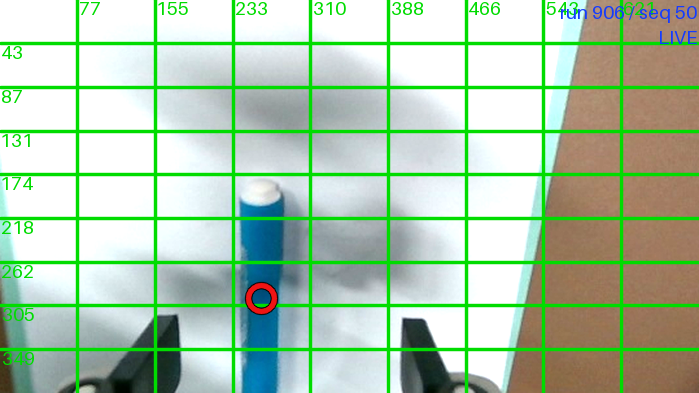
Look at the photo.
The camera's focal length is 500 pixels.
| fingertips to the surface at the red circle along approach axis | 4 centimetres |
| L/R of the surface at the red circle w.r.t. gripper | left |
